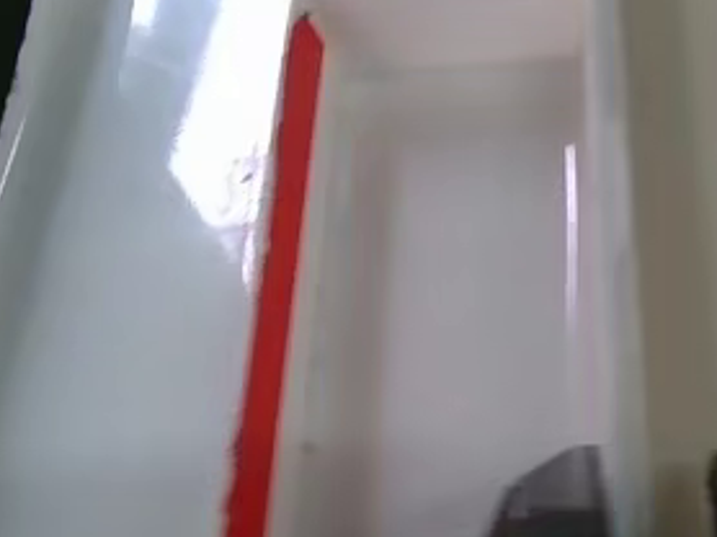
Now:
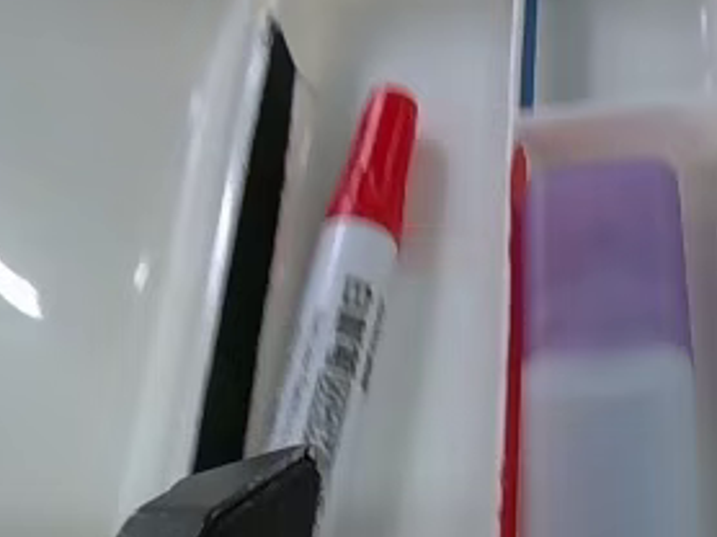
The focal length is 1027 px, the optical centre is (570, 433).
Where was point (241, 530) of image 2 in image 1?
on the gripper
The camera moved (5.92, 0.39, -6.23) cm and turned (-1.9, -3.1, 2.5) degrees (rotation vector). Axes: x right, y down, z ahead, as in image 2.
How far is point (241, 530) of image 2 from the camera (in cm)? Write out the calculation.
In image 1: it moves with the camera, so can't triangulate
Estimated depth ~ 8.1 cm
